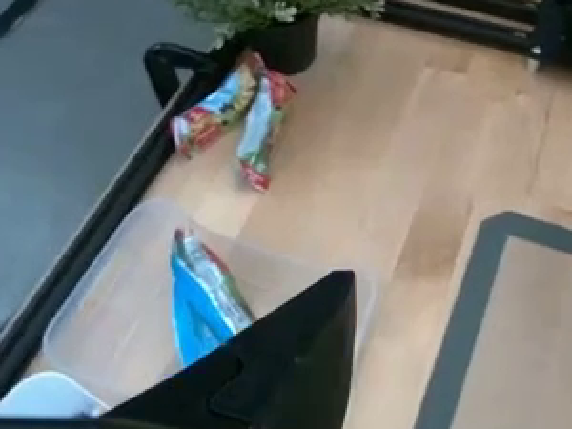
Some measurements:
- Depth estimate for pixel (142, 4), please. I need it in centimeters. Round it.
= 214
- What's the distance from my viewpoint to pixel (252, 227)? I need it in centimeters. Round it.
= 57
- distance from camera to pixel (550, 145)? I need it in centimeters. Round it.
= 59
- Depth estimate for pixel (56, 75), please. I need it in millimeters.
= 1976
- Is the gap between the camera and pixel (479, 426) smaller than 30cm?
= no
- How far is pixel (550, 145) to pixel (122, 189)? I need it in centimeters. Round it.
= 41
